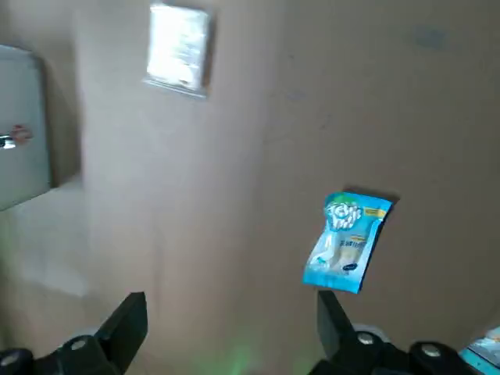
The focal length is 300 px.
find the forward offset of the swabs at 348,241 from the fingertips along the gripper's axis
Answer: Approximately 0.297 meters
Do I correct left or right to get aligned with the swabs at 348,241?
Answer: Right
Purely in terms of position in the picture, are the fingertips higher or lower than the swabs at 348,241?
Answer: Lower
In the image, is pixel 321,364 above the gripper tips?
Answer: No
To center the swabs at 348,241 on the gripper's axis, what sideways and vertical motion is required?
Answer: Right 0.154 meters, then down 0.060 meters
